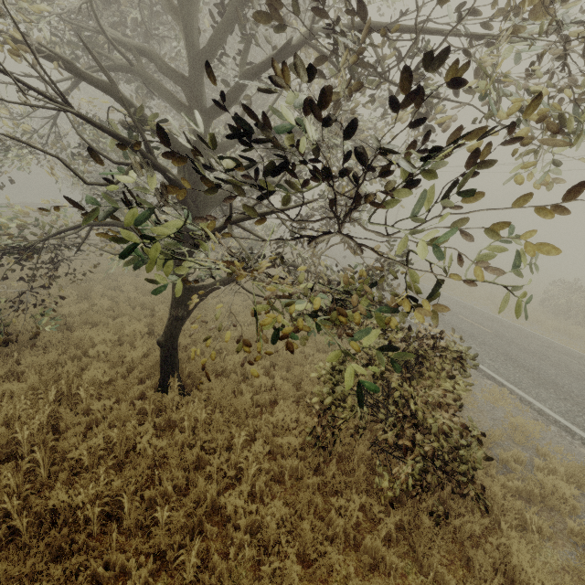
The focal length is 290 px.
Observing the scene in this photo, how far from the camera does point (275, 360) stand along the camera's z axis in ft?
29.8

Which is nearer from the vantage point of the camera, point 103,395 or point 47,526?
point 47,526

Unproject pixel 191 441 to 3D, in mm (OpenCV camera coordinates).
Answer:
(-1972, 2918, 5711)

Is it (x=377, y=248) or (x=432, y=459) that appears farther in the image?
(x=432, y=459)

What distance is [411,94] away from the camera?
6.34 ft

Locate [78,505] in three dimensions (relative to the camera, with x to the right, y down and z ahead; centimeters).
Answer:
(-305, 303, 416)

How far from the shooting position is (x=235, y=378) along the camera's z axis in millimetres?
7977

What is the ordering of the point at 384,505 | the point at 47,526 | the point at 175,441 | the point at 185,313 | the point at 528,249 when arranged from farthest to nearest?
the point at 185,313, the point at 175,441, the point at 384,505, the point at 47,526, the point at 528,249

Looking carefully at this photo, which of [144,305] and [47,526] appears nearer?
[47,526]

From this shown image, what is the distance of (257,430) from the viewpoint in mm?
6414

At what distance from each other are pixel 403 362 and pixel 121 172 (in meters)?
5.03

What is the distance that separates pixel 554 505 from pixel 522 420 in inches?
73.9

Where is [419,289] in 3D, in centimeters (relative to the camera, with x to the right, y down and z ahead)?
(115, -3, 266)

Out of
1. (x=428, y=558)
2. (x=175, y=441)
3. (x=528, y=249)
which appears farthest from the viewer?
(x=175, y=441)

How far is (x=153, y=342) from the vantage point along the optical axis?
9180 mm

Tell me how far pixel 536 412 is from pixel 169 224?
36.0ft

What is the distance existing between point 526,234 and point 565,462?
7438mm

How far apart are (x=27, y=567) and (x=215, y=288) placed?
15.9ft

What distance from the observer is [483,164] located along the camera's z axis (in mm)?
2246

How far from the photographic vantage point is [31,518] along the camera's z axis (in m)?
3.91

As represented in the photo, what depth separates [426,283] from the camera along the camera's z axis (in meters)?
26.5

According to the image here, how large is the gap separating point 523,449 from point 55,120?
14.1 meters

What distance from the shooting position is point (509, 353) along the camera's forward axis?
39.9 ft
